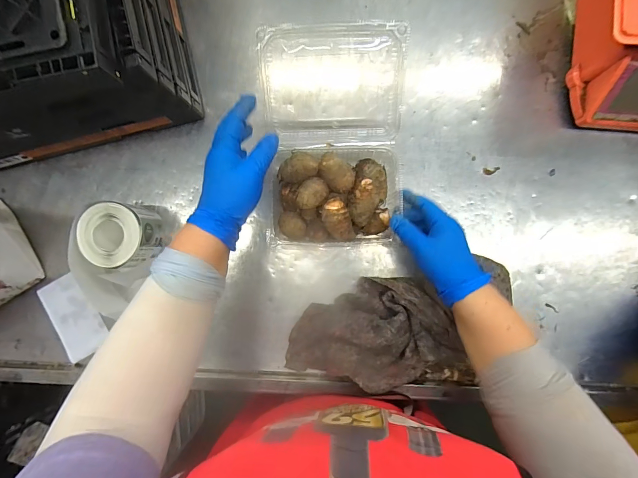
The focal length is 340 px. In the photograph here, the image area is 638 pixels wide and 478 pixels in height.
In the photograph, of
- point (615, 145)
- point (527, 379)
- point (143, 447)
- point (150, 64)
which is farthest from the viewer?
point (615, 145)

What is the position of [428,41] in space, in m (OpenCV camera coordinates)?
(0.160, -0.287, 0.492)

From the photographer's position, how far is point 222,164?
13.79 inches

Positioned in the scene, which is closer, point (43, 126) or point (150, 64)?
point (150, 64)

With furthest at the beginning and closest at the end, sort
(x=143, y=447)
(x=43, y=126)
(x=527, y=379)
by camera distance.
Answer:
(x=43, y=126)
(x=527, y=379)
(x=143, y=447)

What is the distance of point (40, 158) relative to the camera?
1.656 ft

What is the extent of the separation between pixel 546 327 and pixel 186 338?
1.519 feet

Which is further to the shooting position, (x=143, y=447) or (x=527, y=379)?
(x=527, y=379)

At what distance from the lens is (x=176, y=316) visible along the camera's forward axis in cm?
30.9

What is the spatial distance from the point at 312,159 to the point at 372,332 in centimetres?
24.4

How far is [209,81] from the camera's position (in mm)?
510

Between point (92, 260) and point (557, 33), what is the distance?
712 millimetres

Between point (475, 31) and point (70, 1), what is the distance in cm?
49.4

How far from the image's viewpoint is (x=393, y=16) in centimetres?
49.8

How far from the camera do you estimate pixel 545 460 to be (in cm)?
30.1

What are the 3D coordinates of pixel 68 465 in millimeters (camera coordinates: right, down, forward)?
(-169, 153, 228)

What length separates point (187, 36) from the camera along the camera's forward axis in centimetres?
51.0

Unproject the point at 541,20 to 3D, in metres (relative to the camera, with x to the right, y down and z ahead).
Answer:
(0.317, -0.312, 0.482)

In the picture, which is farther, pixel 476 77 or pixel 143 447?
pixel 476 77

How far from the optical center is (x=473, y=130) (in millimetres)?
484

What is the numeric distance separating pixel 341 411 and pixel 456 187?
0.33 m

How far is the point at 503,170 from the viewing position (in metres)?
0.48

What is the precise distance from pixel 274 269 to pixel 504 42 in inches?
18.25
